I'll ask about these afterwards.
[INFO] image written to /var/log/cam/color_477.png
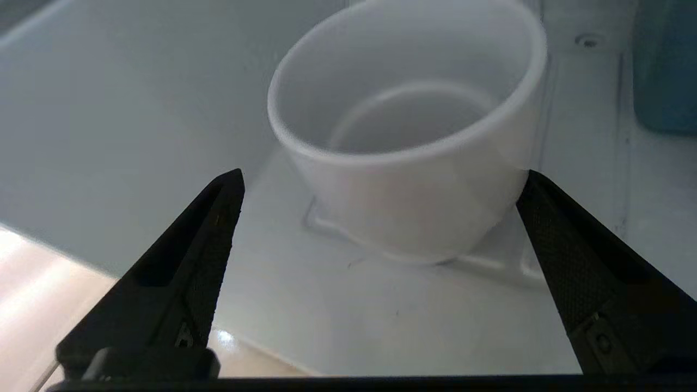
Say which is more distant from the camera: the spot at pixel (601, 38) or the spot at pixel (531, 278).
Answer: The spot at pixel (601, 38)
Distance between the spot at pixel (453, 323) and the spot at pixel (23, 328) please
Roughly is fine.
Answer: 34 centimetres
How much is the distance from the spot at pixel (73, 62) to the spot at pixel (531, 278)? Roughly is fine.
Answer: 21 centimetres
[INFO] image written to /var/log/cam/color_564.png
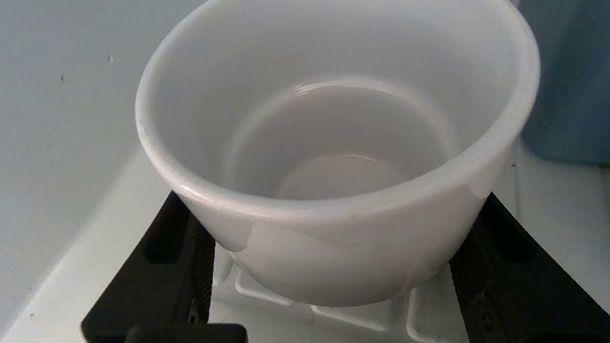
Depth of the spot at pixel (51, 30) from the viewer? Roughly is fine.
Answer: 26 centimetres
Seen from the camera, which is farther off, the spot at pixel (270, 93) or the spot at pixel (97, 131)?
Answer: The spot at pixel (97, 131)
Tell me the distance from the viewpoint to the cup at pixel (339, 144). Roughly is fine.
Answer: 13 centimetres
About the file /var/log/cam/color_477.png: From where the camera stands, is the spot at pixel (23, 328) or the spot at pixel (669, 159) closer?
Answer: The spot at pixel (669, 159)
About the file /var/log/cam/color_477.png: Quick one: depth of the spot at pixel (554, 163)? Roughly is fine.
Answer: 16 centimetres
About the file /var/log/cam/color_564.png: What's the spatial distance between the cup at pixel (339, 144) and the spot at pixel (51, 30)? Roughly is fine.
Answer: 26 centimetres
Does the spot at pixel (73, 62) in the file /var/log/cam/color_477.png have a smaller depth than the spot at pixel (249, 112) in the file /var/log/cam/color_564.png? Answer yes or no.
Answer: No
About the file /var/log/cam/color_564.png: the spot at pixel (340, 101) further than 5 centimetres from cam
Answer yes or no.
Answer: Yes
